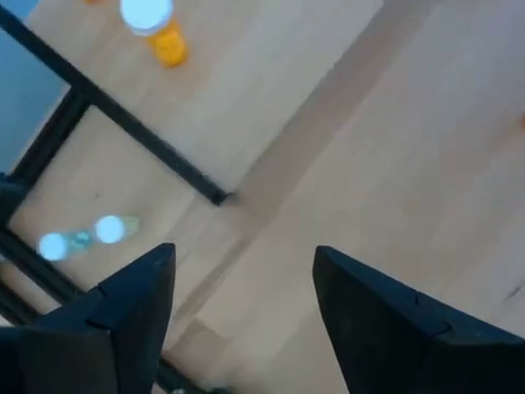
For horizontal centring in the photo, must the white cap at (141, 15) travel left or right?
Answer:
right
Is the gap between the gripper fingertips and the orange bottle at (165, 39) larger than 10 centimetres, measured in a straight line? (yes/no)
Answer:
yes
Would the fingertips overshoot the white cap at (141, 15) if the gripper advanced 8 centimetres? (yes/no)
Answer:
no
